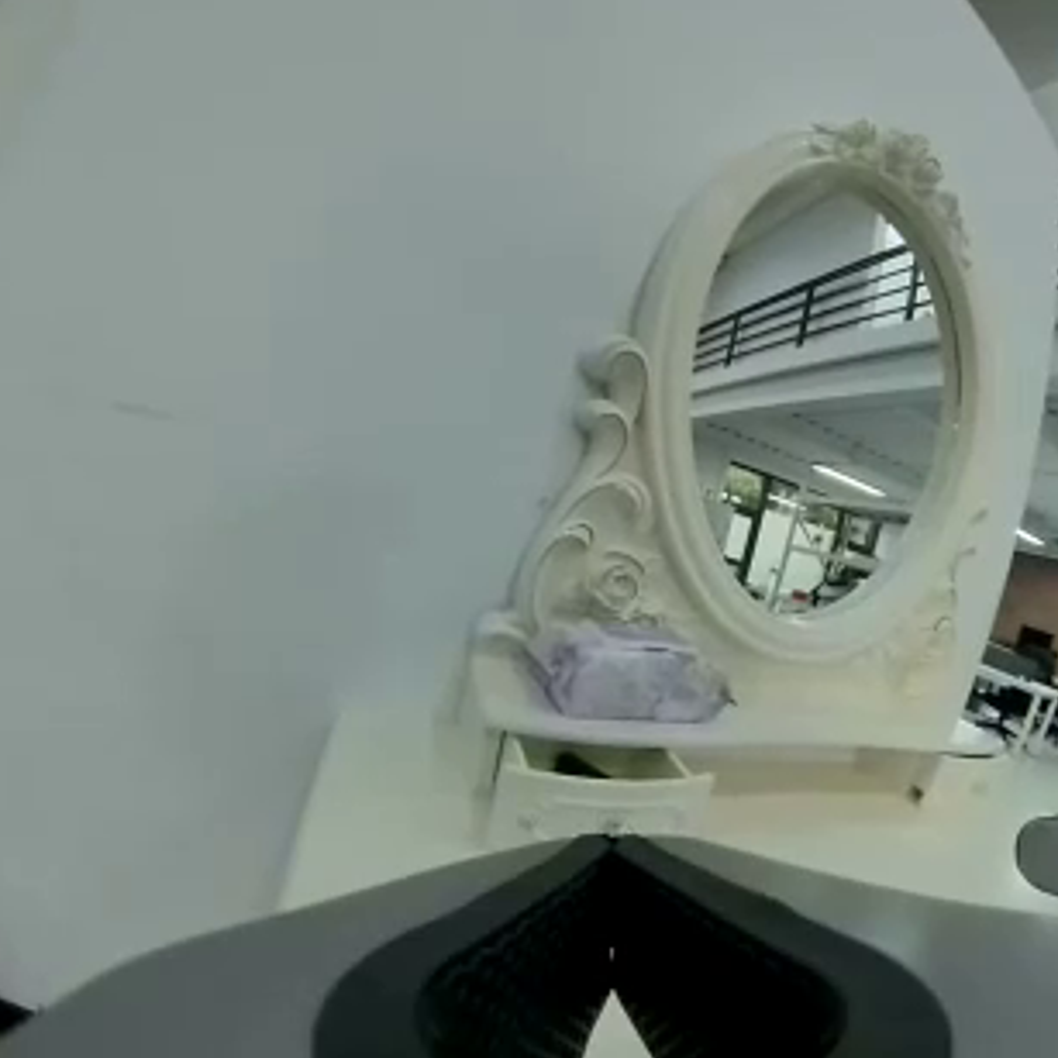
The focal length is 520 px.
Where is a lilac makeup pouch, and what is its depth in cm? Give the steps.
Pixel: (628, 680)
Edges: (538, 667), (717, 678)
Span in the image = √((717 - 538)² + (678 - 667)²) = 179 px
Actual span ≈ 15.6 cm
Distance from the camera = focal length · actual span / span in the image = 520 · 15.6 / 179 = 45.3 cm
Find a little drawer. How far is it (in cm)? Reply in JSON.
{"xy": [601, 784], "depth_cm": 34.9}
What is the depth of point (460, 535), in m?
0.496
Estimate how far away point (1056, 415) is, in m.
2.891
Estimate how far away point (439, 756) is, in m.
0.464
